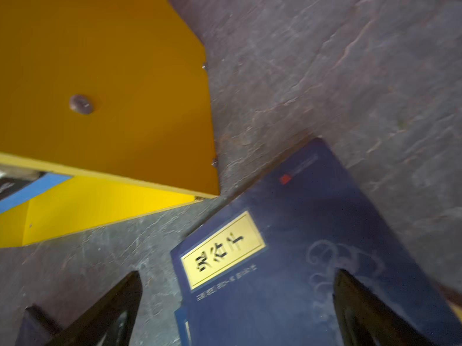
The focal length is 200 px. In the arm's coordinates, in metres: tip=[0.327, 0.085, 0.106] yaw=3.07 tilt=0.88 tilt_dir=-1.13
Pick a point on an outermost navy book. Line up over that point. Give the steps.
Outermost navy book: at (258, 264)
Going straight down, the gripper lands at: (276, 263)
Offset right in the picture ≈ -0.016 m
Offset up in the picture ≈ -0.002 m
Picture right, in the arm's axes = (cos(yaw), sin(yaw)) = (cos(3.07), sin(3.07)) = (-0.997, 0.072)
Picture up, in the arm's axes = (-sin(yaw), cos(yaw)) = (-0.072, -0.997)
Move = offset right × picture right + offset up × picture up = -0.016 × (-0.997, 0.072) + (-0.002) × (-0.072, -0.997) = (0.016, 0.001) m
New position = tip + move = (0.327, 0.085) + (0.016, 0.001) = (0.343, 0.086) m
Length of the move = √(0.016² + 0.001²) = 0.016 m
Lined up to begin with (within 0.02 m)? 0.016 < 0.02, so yes
